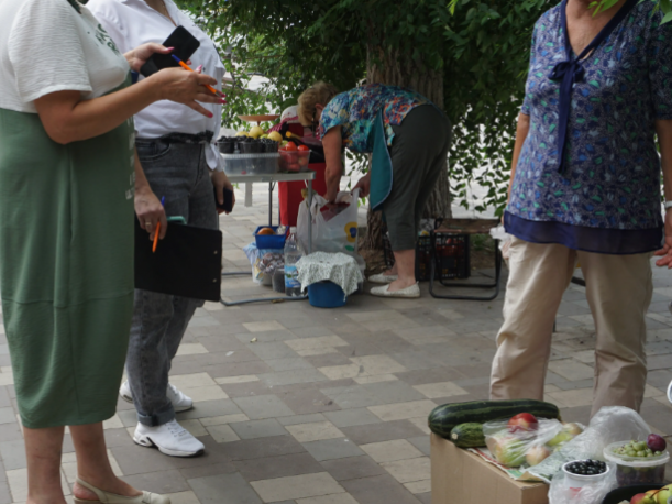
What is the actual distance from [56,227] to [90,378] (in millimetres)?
465

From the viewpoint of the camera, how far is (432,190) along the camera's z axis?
6807 mm

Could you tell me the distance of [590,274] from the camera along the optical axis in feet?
10.3

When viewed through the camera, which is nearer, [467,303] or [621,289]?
[621,289]

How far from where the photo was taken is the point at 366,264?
6.90m

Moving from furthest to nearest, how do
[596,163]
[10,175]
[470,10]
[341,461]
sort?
[470,10] → [341,461] → [596,163] → [10,175]

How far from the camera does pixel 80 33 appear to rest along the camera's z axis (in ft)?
8.24

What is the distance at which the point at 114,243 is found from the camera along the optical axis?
8.82 feet

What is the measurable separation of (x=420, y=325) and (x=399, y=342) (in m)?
0.37

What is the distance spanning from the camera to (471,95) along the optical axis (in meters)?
6.77

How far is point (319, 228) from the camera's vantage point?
6356 mm

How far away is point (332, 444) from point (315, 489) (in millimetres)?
416

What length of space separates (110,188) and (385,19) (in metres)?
3.55

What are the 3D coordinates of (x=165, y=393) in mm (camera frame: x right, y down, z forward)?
(-664, 551, 3636)

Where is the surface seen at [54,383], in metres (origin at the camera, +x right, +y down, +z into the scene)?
(-0.81, 0.38, 2.69)

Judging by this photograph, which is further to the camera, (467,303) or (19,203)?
(467,303)

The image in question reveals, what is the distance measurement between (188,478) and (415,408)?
3.89 ft

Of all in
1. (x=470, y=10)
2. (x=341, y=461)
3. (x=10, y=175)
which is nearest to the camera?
(x=10, y=175)

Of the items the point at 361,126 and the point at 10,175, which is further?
the point at 361,126

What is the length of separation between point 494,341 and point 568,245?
86.2 inches

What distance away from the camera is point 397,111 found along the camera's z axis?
593 centimetres

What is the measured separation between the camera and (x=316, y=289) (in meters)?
5.78

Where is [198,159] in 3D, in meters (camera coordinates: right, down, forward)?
(-0.51, -0.35, 3.48)
